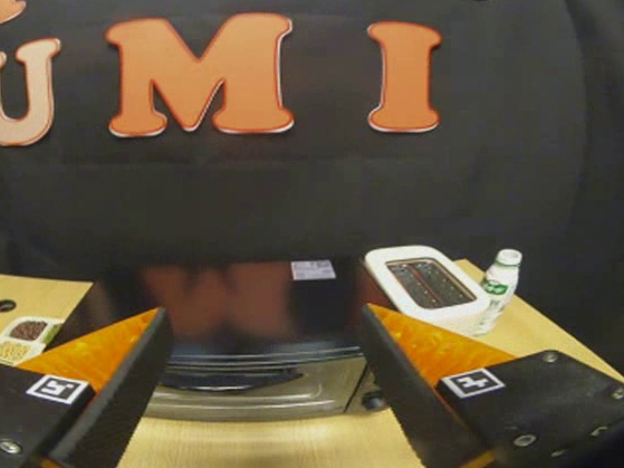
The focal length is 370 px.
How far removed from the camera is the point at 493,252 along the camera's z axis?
920 mm

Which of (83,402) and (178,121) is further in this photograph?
(178,121)

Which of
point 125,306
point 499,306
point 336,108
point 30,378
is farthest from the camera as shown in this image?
point 336,108

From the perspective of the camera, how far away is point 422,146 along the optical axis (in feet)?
2.517

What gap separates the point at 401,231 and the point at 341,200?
17.6cm

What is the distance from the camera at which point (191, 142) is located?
68.6 cm

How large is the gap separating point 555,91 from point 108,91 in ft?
3.634

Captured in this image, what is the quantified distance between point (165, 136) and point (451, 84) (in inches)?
25.21

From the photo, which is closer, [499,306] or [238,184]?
[499,306]

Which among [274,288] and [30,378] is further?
[274,288]

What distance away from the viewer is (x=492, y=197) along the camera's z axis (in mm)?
849

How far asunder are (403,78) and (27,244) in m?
1.007

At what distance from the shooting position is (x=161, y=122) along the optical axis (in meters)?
0.657

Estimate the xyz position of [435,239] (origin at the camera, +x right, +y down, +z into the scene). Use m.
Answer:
(0.307, 0.022, 0.870)

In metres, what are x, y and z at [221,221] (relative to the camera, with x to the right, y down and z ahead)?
(-0.193, -0.028, 0.767)

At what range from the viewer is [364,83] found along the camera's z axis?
689 millimetres

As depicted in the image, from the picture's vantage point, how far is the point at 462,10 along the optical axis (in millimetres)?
646

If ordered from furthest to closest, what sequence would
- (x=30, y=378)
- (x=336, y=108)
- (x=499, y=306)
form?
(x=336, y=108) → (x=499, y=306) → (x=30, y=378)

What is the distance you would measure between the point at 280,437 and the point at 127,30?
33.55 inches

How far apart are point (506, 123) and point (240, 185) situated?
2.174 ft

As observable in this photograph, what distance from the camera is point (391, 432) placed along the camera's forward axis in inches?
15.78

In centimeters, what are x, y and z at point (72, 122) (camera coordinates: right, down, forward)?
(-50.9, -26.1, 62.2)

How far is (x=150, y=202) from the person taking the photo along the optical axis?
0.726 m
